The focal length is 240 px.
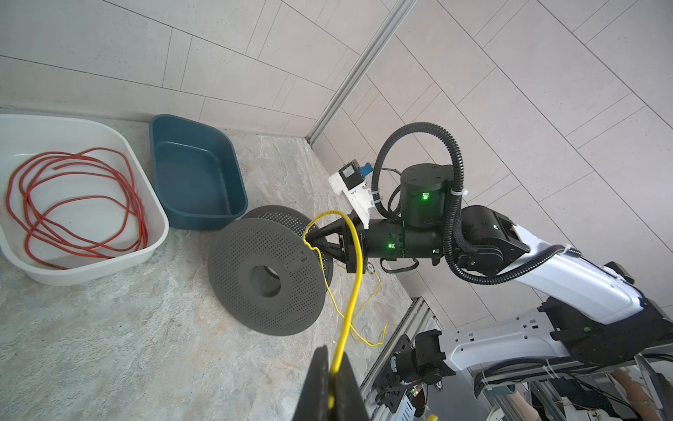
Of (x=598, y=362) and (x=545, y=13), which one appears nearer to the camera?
(x=598, y=362)

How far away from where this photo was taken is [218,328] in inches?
15.92

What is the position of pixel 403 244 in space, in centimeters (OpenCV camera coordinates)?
(11.2, 2.7, 33.4)

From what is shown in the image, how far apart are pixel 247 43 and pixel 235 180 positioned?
30.5 centimetres

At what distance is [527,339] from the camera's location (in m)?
0.400

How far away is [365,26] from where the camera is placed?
2.304ft

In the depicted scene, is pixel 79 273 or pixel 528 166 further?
pixel 528 166

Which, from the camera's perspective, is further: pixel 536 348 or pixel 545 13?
pixel 545 13

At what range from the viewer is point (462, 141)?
69.9 cm

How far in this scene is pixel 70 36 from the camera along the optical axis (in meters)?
0.380

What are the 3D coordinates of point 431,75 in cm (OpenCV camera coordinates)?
(32.3, -42.3, 71.2)

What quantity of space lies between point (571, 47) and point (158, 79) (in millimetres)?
930

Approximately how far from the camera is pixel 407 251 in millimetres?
336

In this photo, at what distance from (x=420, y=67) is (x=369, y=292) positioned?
0.663 metres

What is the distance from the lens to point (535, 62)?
1.898 feet

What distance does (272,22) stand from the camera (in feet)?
1.787

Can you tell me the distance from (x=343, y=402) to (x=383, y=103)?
2.904 ft

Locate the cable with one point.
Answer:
(354, 291)
